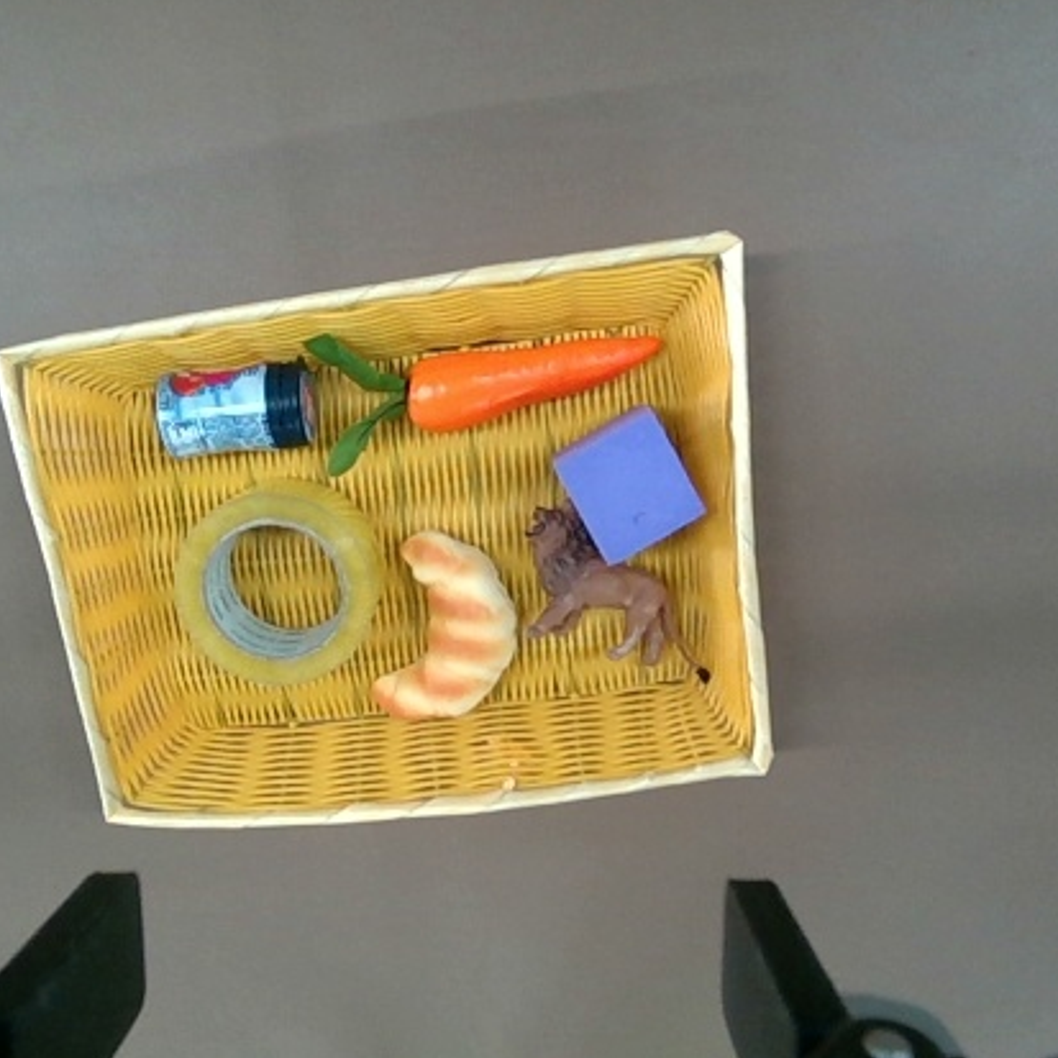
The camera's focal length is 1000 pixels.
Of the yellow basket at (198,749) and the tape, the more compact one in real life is the tape.
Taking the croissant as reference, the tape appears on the left side in the photo.
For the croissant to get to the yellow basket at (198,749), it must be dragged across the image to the left.
